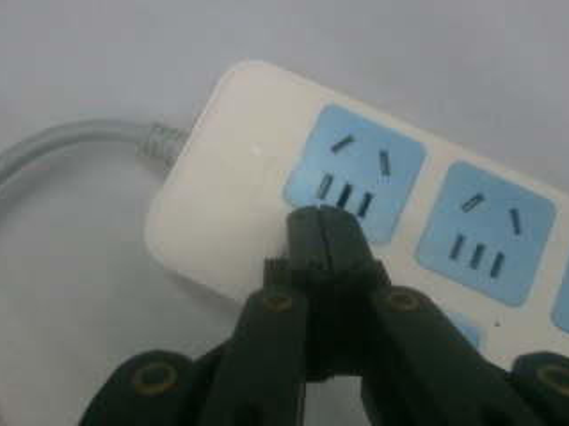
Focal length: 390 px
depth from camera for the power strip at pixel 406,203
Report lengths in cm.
I'd estimate 11.5cm.

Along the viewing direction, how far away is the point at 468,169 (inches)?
I'd say 4.6in.

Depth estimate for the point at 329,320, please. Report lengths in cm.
7.8cm.

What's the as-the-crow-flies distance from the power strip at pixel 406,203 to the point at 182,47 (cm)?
That's roughly 10.8cm.

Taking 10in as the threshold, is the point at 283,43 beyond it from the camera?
No

